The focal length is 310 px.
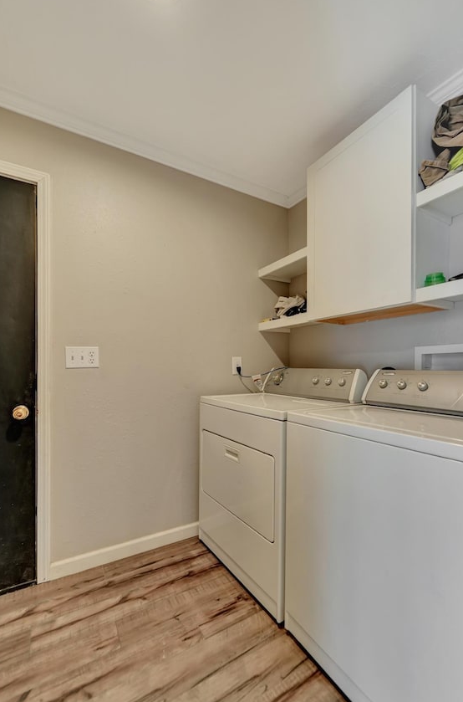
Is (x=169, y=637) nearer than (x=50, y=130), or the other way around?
(x=169, y=637)

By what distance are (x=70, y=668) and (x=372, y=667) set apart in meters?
1.04

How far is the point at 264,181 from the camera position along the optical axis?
86.3 inches

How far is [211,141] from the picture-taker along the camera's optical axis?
6.02ft

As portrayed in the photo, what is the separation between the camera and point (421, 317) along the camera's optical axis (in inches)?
59.6

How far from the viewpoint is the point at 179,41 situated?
1.28 metres

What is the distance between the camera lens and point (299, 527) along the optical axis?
3.74 feet

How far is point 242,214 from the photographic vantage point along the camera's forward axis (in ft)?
7.30

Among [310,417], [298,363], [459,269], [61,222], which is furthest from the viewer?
[298,363]

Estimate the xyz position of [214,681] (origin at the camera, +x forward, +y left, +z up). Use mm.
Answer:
(1030, 56, -1130)

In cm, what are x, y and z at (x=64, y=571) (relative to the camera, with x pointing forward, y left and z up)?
(159, 85, -113)

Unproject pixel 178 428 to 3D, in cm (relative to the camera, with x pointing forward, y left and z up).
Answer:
(193, 33, -49)

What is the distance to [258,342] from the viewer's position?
2266 millimetres

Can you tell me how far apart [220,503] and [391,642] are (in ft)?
3.25

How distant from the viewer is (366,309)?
143 centimetres

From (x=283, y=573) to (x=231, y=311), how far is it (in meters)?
1.51

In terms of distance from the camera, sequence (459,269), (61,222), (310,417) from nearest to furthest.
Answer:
(310,417) < (459,269) < (61,222)

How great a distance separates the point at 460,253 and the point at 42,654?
236 cm

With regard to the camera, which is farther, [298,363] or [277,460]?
[298,363]

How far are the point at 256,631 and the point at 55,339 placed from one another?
1.61m

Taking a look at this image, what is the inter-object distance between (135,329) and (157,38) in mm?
1266

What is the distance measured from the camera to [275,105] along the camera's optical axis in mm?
1562
